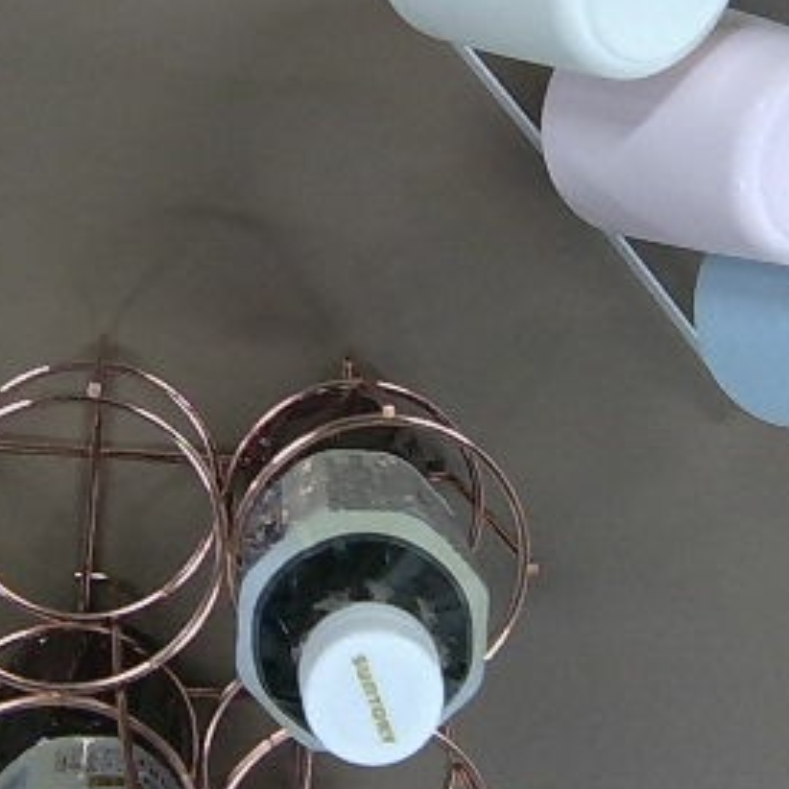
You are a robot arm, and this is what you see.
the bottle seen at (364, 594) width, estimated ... 6 centimeters.
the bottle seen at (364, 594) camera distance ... 34 centimeters.
